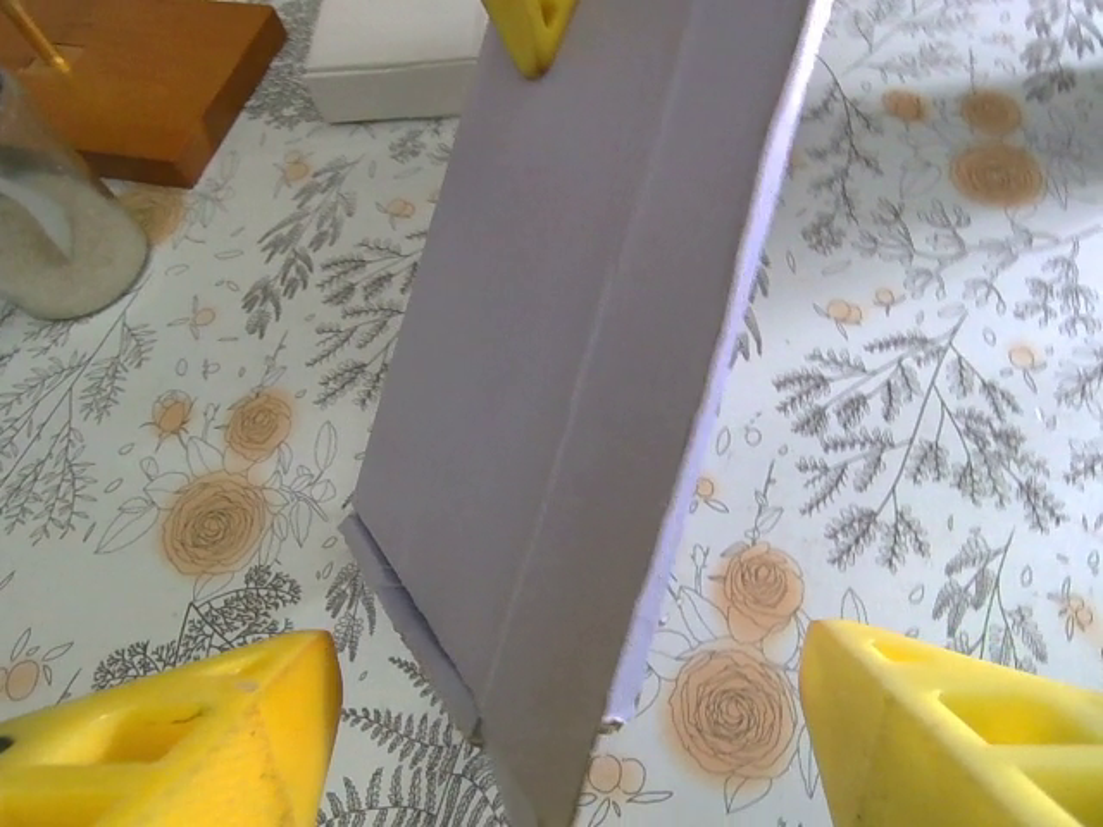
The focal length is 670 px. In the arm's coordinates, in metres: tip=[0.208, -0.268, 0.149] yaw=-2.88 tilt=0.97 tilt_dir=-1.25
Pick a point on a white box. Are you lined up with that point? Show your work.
White box: pixel (388, 61)
Going straight down, the gripper lands at: (570, 660)
Error right in the image: about -0.088 m
Error up in the image: about 0.285 m
Image right, in the arm's axes = (cos(yaw), sin(yaw)) = (cos(-2.88), sin(-2.88)) = (-0.966, -0.259)
Image up, in the arm's axes = (-sin(yaw), cos(yaw)) = (0.259, -0.966)
Move = error right * image right + error up * image up = -0.088 * (-0.966, -0.259) + 0.285 * (0.259, -0.966) = (0.159, -0.253) m
Goal = tip + move = (0.208, -0.268) + (0.159, -0.253) = (0.367, -0.521) m
Length of the move = sqrt(0.159^2 + (-0.253)^2) = 0.299 m
Lined up (within 0.02 m)? 0.299 >= 0.02, so no
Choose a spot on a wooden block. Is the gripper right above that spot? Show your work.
Wooden block: pixel (147, 78)
Going straight down, the gripper lands at: (570, 660)
Error right in the image: about -0.223 m
Error up in the image: about 0.307 m
Image right, in the arm's axes = (cos(yaw), sin(yaw)) = (cos(-2.88), sin(-2.88)) = (-0.966, -0.259)
Image up, in the arm's axes = (-sin(yaw), cos(yaw)) = (0.259, -0.966)
Move = error right * image right + error up * image up = -0.223 * (-0.966, -0.259) + 0.307 * (0.259, -0.966) = (0.295, -0.239) m
Goal = tip + move = (0.208, -0.268) + (0.295, -0.239) = (0.503, -0.507) m
Length of the move = sqrt(0.295^2 + (-0.239)^2) = 0.380 m
Lined up (within 0.02 m)? 0.380 >= 0.02, so no
